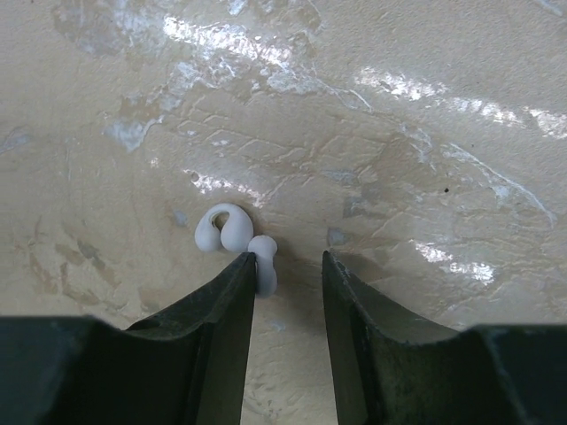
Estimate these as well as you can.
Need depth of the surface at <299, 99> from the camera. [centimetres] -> Estimated at 14.4 cm.
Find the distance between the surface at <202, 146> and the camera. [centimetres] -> Maybe 15.8 cm.
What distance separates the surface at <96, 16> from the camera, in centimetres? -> 15.6 cm.
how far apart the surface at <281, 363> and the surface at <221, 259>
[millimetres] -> Just about 60 mm.
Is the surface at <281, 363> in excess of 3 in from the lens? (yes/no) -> Yes
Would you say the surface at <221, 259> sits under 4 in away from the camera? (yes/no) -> No
